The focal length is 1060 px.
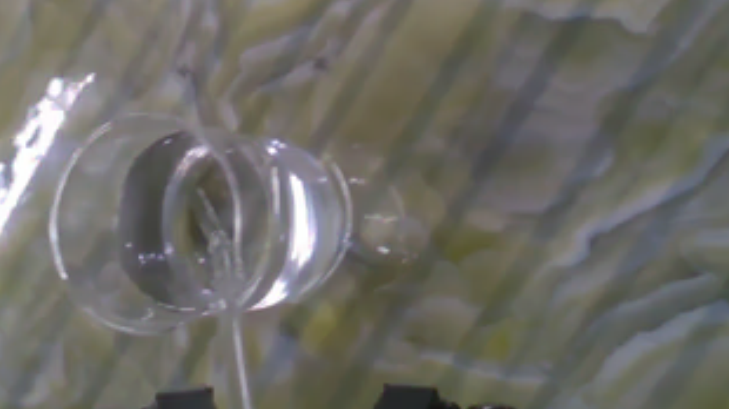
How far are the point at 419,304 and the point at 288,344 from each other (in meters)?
0.074

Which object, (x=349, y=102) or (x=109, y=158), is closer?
(x=349, y=102)

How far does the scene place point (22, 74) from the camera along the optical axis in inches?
24.26

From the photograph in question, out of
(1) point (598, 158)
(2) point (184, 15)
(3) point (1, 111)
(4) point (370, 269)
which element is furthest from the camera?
(3) point (1, 111)

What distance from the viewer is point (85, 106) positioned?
599 millimetres

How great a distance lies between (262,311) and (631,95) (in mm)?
215

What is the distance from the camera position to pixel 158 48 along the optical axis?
581 mm

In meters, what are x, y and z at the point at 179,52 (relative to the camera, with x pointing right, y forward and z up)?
(-0.102, 0.577, 0.083)

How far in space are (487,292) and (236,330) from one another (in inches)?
5.37

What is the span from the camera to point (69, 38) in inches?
23.77

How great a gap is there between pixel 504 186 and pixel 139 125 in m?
0.208

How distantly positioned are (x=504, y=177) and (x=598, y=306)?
72 millimetres

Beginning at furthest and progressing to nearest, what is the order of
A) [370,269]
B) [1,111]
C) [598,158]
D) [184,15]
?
[1,111] → [184,15] → [370,269] → [598,158]

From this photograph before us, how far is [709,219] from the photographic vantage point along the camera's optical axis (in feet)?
1.565

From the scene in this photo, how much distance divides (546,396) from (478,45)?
0.548 ft

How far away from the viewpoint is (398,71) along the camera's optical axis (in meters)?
0.530

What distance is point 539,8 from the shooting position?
0.504 m

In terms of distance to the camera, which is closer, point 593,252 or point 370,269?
point 593,252

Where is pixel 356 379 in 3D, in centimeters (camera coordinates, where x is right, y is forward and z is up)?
(-0.4, 53.7, -8.6)

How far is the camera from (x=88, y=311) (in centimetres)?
59.4

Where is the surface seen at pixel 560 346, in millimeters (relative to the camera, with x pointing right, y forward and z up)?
(90, 500, -65)

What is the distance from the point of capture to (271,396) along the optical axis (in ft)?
1.816

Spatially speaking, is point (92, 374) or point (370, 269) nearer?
point (370, 269)
